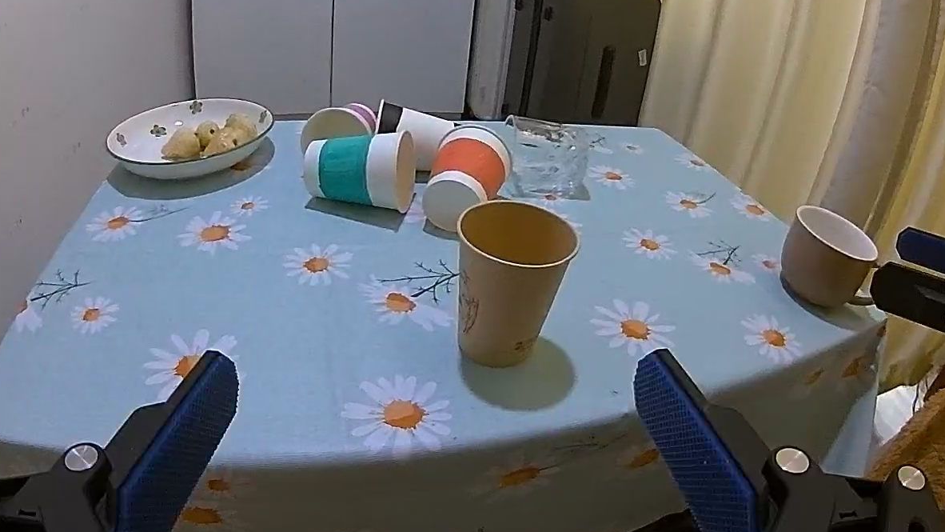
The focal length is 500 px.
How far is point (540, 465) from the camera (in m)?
0.274
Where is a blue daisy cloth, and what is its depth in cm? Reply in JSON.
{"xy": [293, 323], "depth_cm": 32.0}
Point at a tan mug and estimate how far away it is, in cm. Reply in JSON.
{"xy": [827, 254], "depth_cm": 34.1}
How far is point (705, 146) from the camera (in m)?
1.214
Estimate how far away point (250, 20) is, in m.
1.518
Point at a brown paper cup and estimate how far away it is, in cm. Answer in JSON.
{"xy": [512, 282], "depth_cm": 26.1}
